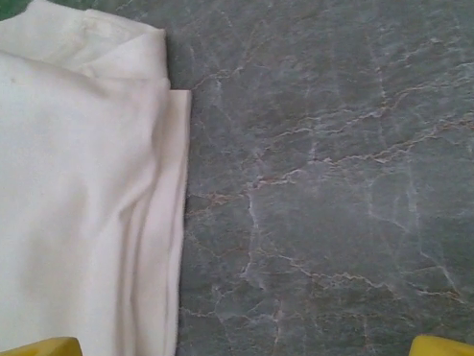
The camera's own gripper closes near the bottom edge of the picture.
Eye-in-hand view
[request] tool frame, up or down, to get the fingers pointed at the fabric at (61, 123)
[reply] Up.
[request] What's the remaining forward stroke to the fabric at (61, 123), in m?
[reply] 0.120 meters.
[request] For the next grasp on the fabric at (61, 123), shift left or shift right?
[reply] Left.
